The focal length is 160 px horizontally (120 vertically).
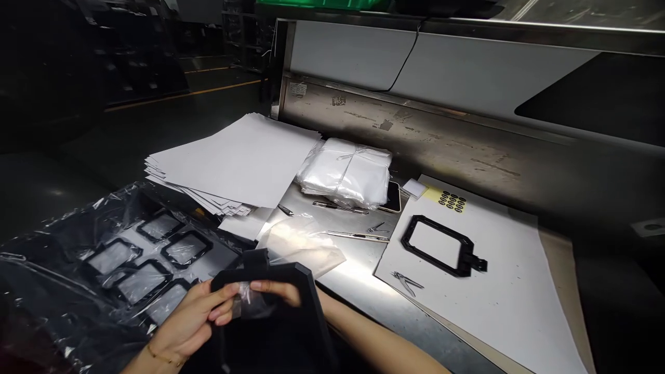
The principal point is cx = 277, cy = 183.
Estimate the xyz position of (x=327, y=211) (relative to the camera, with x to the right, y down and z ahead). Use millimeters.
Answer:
(134, 99, 444)

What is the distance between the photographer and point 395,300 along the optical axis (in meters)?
0.31

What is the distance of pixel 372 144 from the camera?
600mm

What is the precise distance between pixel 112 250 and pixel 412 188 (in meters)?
1.10

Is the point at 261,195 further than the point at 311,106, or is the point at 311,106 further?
the point at 311,106

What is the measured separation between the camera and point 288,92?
614 mm

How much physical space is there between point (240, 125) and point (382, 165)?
0.55 meters

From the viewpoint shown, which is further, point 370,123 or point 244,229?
point 370,123

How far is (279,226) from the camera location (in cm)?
39.9

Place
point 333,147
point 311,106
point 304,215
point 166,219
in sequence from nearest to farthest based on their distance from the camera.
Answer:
point 304,215 < point 333,147 < point 311,106 < point 166,219

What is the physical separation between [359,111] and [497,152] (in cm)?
38.4

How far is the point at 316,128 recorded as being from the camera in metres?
0.66

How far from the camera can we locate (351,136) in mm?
626

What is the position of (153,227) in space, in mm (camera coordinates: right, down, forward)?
(-518, 243, 681)

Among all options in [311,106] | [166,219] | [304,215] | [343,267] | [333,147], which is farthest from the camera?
[166,219]

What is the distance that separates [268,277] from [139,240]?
27.66 inches

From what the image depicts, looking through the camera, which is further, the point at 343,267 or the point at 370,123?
the point at 370,123

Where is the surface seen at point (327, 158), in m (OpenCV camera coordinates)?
(0.146, -0.099, 0.486)

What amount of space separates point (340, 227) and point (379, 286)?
0.16m

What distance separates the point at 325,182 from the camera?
43.2 cm

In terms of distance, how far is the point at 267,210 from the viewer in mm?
424

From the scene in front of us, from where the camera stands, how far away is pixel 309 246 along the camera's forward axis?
1.203ft

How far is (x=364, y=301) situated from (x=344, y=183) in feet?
1.04
